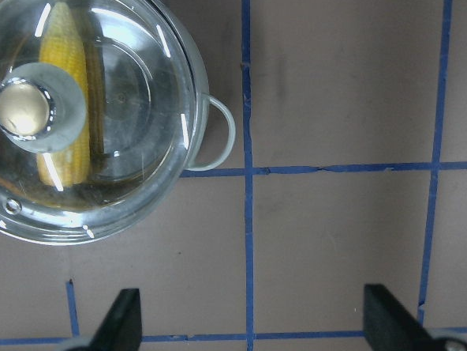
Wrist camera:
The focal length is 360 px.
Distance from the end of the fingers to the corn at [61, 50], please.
About 30.7 centimetres
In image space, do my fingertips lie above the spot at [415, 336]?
Yes
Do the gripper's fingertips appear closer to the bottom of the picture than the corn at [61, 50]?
Yes
